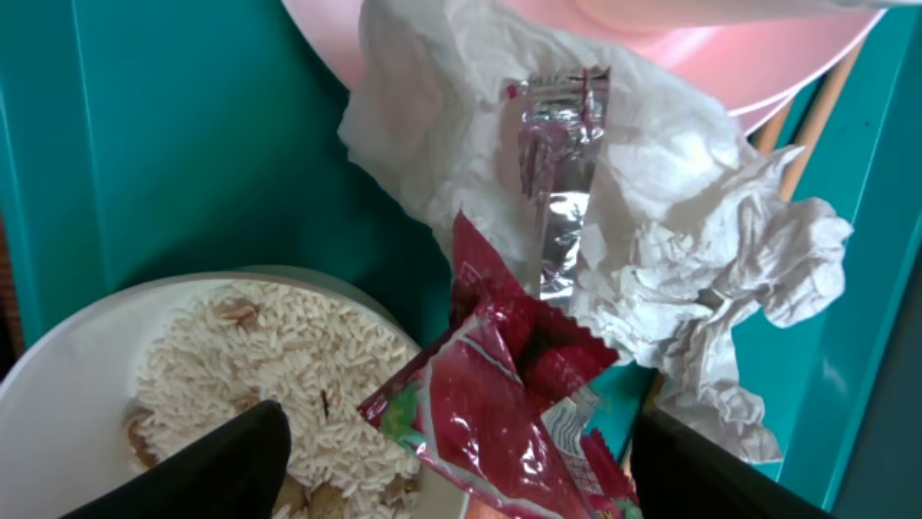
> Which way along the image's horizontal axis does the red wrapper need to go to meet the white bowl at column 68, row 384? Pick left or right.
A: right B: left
B: left
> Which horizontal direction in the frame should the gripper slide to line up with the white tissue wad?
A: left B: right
B: right
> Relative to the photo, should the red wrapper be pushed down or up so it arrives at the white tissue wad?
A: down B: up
B: up
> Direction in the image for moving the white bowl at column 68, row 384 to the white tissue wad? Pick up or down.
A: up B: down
A: up
